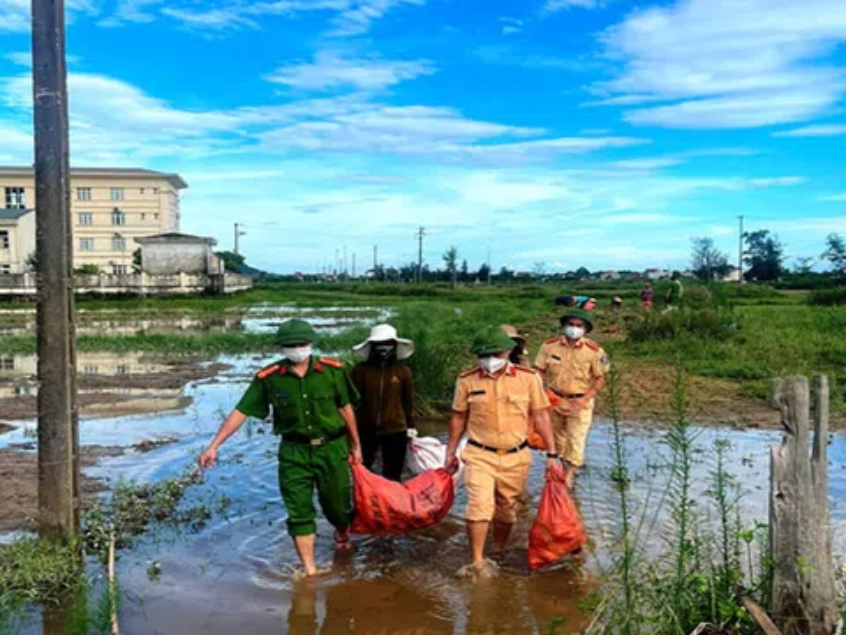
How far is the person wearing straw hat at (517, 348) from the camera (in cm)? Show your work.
Edge pixels: (511, 325), (522, 366)
Real span ≈ 38.7 cm
Apparent span = √((522 - 511)² + (366 - 325)²) = 42 px
Focal length ≈ 800 px
Depth = focal length · real span / apparent span = 800 · 38.7 / 42 = 737.1 cm
